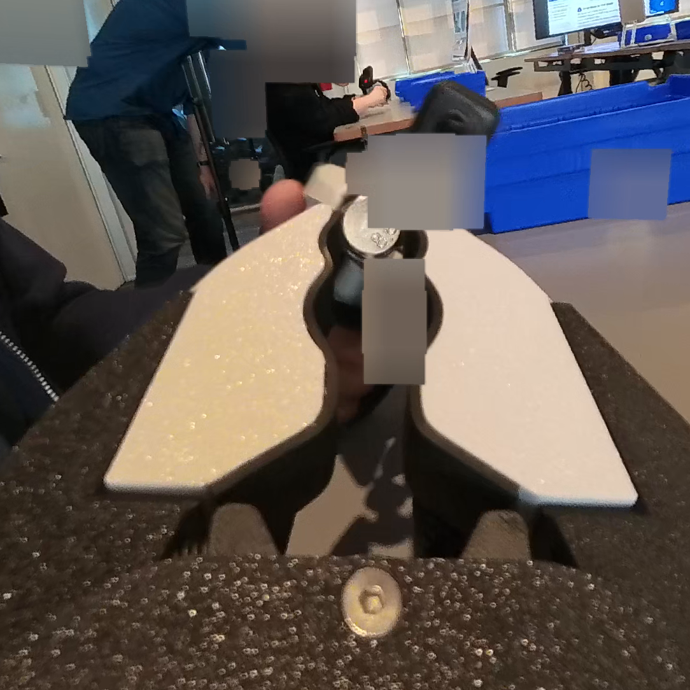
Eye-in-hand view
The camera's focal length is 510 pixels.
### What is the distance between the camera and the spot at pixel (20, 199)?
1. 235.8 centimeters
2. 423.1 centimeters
1

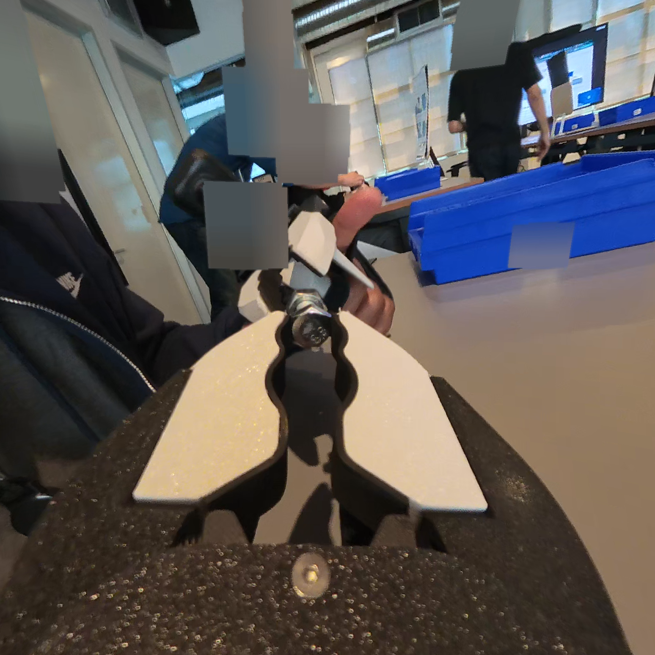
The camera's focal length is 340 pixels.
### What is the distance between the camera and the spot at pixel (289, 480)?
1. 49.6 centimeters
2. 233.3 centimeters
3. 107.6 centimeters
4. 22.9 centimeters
4

